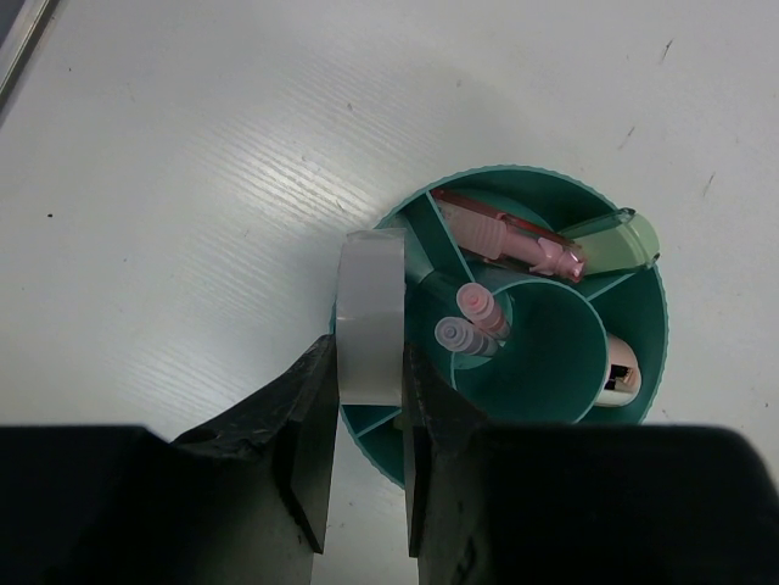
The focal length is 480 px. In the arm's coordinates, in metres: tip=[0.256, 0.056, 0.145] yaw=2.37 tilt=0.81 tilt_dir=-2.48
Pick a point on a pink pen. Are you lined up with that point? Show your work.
Pink pen: at (477, 304)
Going straight down, the gripper lands at: (370, 350)
Offset right in the picture ≈ 0.033 m
Offset up in the picture ≈ 0.015 m
Picture right, in the arm's axes = (cos(yaw), sin(yaw)) = (cos(2.37), sin(2.37)) = (-0.717, 0.697)
Picture up, in the arm's axes = (-sin(yaw), cos(yaw)) = (-0.697, -0.717)
Move = offset right * picture right + offset up * picture up = 0.033 * (-0.717, 0.697) + 0.015 * (-0.697, -0.717) = (-0.034, 0.012) m
New position = tip + move = (0.256, 0.056) + (-0.034, 0.012) = (0.222, 0.068) m
Distance to move = sqrt((-0.034)^2 + 0.012^2) = 0.036 m
Lined up (within 0.02 m)? 0.036 >= 0.02, so no
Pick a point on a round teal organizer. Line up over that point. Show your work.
Round teal organizer: at (548, 374)
Going straight down, the gripper lands at: (370, 350)
Offset right in the picture ≈ 0.083 m
Offset up in the picture ≈ -0.021 m
Picture right, in the arm's axes = (cos(yaw), sin(yaw)) = (cos(2.37), sin(2.37)) = (-0.717, 0.697)
Picture up, in the arm's axes = (-sin(yaw), cos(yaw)) = (-0.697, -0.717)
Move = offset right * picture right + offset up * picture up = 0.083 * (-0.717, 0.697) + (-0.021) * (-0.697, -0.717) = (-0.045, 0.073) m
New position = tip + move = (0.256, 0.056) + (-0.045, 0.073) = (0.211, 0.129) m
Distance to move = sqrt((-0.045)^2 + 0.073^2) = 0.086 m
Lined up before moving (within 0.02 m)? 0.086 >= 0.02, so no
